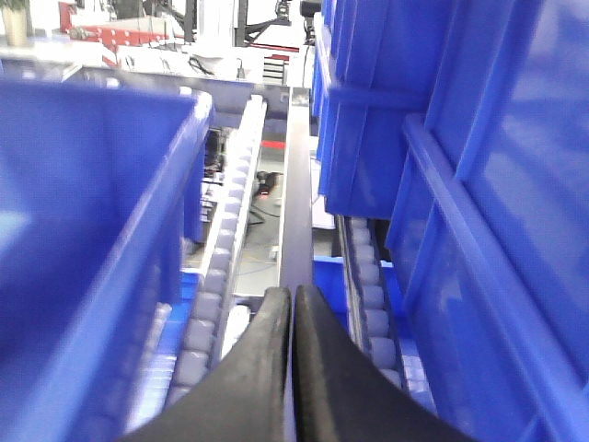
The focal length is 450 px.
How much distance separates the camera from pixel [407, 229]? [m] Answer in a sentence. In this image, the depth of pixel [407, 229] is roughly 0.489 m.
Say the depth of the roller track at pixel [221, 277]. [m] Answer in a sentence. The distance from the camera to the roller track at pixel [221, 277] is 0.495 m.
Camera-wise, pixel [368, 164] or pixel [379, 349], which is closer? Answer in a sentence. Out of pixel [368, 164] and pixel [379, 349], closest to the camera is pixel [379, 349].
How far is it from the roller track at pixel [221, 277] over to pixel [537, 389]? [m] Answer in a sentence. The 3D distance between the roller track at pixel [221, 277] and pixel [537, 389] comes to 0.339 m.
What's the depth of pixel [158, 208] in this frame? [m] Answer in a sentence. The z-distance from the camera to pixel [158, 208] is 0.293 m.
